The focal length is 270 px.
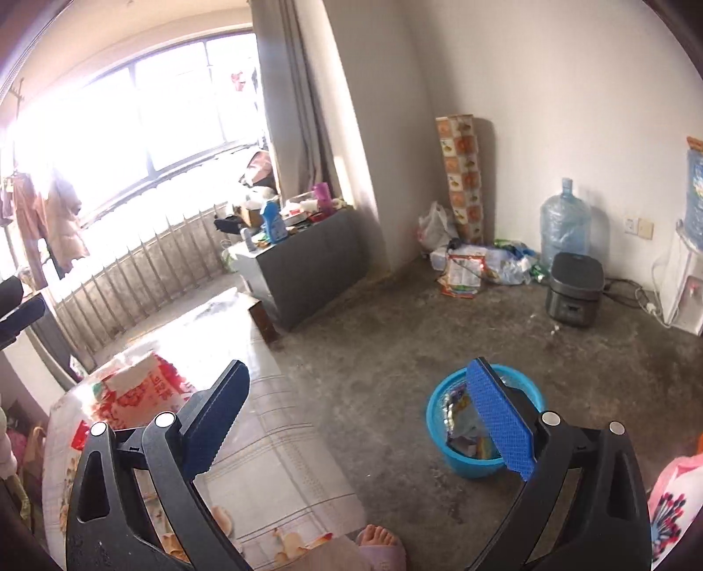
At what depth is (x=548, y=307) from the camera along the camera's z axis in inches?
34.80

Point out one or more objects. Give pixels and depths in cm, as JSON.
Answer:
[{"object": "red-and-white paper bag", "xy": [140, 391], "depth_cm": 28.7}, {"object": "basket", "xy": [439, 433], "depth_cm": 47.1}]

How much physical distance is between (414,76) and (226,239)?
79.35 inches

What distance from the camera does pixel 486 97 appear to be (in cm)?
105.9

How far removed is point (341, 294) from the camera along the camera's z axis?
1.432m

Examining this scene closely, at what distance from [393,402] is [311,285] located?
27.69 inches

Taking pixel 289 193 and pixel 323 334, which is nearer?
pixel 323 334

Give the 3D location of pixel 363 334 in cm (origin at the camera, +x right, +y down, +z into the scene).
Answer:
(1.4, 18.7, 111.2)

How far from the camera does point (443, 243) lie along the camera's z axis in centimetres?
142.3

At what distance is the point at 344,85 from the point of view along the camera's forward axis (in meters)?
1.023

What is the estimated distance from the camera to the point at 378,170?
126.4cm

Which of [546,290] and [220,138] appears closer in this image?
[546,290]

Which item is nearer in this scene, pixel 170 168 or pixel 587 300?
pixel 587 300

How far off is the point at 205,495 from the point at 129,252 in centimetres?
240.8

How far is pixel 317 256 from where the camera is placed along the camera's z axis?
1.277m

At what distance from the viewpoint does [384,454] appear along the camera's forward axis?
25.13 inches

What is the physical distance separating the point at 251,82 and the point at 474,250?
1947 millimetres

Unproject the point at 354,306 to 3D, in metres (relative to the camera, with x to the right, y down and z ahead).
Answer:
(-0.026, 0.083, 1.300)
